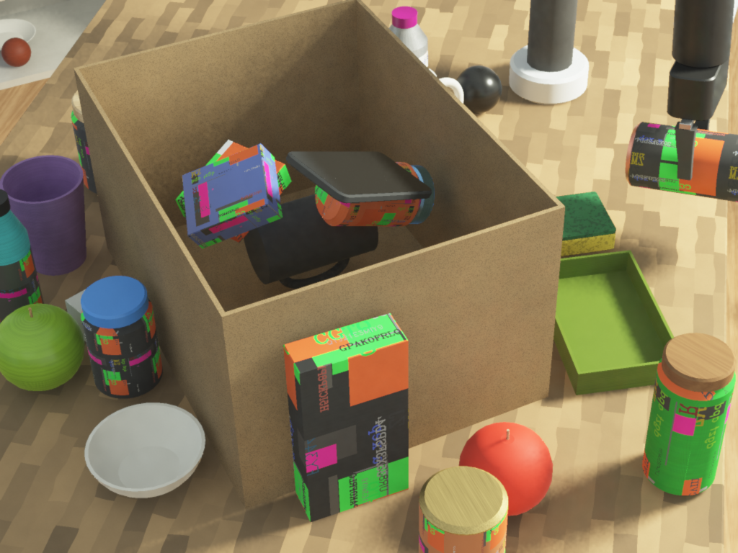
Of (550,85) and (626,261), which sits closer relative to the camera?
(626,261)

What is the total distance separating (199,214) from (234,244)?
197 mm

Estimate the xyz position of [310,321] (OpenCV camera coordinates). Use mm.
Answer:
(-46, 35, 1057)

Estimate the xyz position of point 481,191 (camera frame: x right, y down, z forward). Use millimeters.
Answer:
(103, -78, 1240)

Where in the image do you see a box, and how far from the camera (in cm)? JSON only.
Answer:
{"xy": [349, 415], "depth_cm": 108.0}

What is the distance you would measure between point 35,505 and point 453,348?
0.38 meters

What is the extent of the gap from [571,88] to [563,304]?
374 millimetres

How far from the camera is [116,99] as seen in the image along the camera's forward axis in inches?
52.29

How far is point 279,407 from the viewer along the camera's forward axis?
3.607 ft

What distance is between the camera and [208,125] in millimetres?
1395

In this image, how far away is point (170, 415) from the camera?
1206 mm

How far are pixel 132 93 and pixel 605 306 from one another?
0.51 meters

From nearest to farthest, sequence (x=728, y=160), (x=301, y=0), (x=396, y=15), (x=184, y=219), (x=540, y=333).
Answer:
(x=540, y=333) → (x=728, y=160) → (x=184, y=219) → (x=396, y=15) → (x=301, y=0)

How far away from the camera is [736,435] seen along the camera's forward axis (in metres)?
2.21

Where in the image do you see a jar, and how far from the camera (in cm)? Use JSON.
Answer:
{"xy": [689, 413], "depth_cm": 108.6}

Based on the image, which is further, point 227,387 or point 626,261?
point 626,261

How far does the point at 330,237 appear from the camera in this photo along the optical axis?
1.30 metres

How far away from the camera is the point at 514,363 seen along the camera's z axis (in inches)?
47.21

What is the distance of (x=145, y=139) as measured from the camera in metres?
1.37
